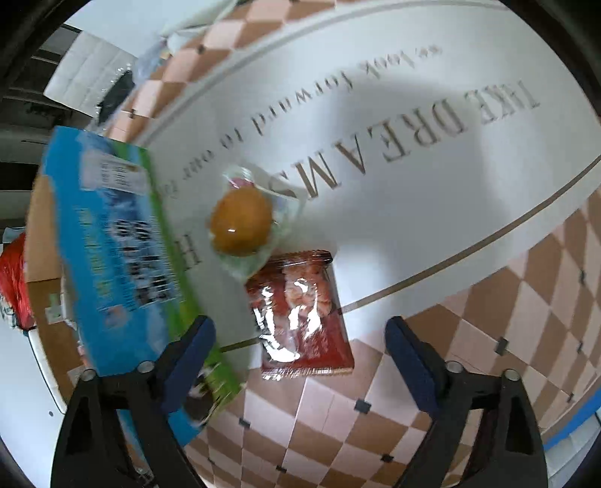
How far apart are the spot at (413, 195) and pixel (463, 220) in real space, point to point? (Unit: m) 0.036 meters.
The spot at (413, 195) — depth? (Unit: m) 0.123 meters.
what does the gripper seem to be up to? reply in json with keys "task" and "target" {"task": "picking up a small packaged item", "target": "red plastic packet"}
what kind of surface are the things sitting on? they're on a surface with a brown and beige checkered pattern and a big white area with printed lettering.
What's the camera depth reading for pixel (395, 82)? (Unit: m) 0.115 meters.
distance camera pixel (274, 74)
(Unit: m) 0.138 meters.
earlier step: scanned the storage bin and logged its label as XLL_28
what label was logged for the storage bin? XLL_28
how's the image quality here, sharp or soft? a bit soft and grainy
